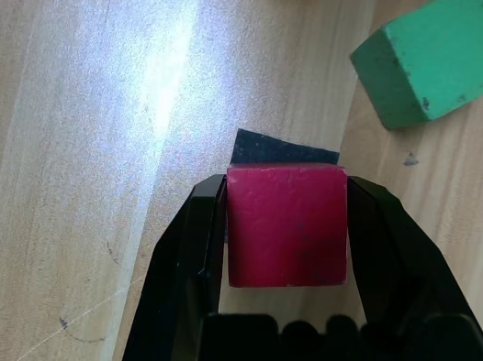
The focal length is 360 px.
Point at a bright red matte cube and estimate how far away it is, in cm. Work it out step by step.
Location: (286, 224)
Opposite edges: (286, 164), (286, 286)
Apparent size = 286 - 164 = 122 px
Actual size ≈ 4.3 cm
Depth = focal length · actual size / apparent size = 360 · 4.3 / 122 = 12.7 cm
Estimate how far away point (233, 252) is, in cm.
12.5
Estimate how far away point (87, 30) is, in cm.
16.9
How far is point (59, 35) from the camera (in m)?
0.169
